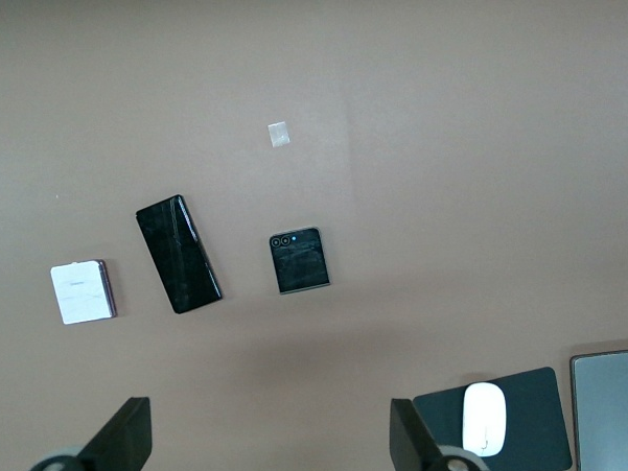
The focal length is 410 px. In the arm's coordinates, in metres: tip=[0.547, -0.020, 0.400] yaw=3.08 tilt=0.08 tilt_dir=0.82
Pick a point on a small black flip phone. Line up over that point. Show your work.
Small black flip phone: pixel (299, 261)
Spot straight below the gripper: (304, 255)
Offset right in the picture ≈ -0.007 m
Offset up in the picture ≈ -0.008 m
Picture right, in the arm's axes = (cos(yaw), sin(yaw)) = (cos(3.08), sin(3.08)) = (-0.998, 0.062)
Picture up, in the arm's axes = (-sin(yaw), cos(yaw)) = (-0.062, -0.998)
Move = offset right × picture right + offset up × picture up = -0.007 × (-0.998, 0.062) + (-0.008) × (-0.062, -0.998) = (0.007, 0.008) m
Target = tip + move = (0.547, -0.020) + (0.007, 0.008) = (0.554, -0.012) m
Distance to move = √(0.007² + 0.008²) = 0.011 m
Lined up already (within 0.02 m)? 0.011 < 0.02, so yes
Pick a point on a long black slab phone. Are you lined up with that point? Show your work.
Long black slab phone: pixel (179, 254)
Spot straight below the gripper: (304, 255)
Offset right in the picture ≈ -0.178 m
Offset up in the picture ≈ 0.004 m
Picture right, in the arm's axes = (cos(yaw), sin(yaw)) = (cos(3.08), sin(3.08)) = (-0.998, 0.062)
Picture up, in the arm's axes = (-sin(yaw), cos(yaw)) = (-0.062, -0.998)
Move = offset right × picture right + offset up × picture up = -0.178 × (-0.998, 0.062) + 0.004 × (-0.062, -0.998) = (0.177, -0.015) m
Target = tip + move = (0.547, -0.020) + (0.177, -0.015) = (0.724, -0.035) m
Distance to move = √(0.177² + (-0.015)²) = 0.178 m
Lined up (within 0.02 m)? 0.178 ≥ 0.02, so no
